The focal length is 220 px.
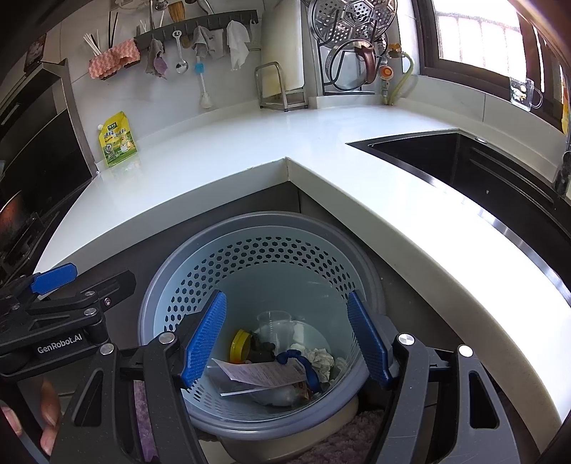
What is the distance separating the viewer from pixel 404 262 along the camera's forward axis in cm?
15.2

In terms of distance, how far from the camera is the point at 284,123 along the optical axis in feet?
1.458

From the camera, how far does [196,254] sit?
287 millimetres

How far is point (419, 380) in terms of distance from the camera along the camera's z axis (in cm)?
5.0

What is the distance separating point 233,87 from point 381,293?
2.658 ft

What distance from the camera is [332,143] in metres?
0.300

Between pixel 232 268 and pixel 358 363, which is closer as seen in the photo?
pixel 358 363

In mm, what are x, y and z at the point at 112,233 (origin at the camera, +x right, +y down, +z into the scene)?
(-223, -13, 217)

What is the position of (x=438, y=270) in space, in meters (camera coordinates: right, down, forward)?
(0.101, 0.018, 0.120)

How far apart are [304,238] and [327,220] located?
3.9 centimetres

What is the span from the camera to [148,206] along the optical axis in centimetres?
23.4

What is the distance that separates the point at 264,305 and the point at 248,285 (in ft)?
0.203

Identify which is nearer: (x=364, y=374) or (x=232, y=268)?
(x=364, y=374)

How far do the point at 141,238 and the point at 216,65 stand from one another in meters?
0.691

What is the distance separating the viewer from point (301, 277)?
0.342 m

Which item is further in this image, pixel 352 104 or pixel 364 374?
pixel 352 104

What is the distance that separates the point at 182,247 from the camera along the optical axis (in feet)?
0.886

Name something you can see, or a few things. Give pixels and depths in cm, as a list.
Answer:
- yellow lid (239, 344): 36.4 cm
- trash basket (250, 250): 32.7 cm
- printed slip (263, 372): 29.1 cm
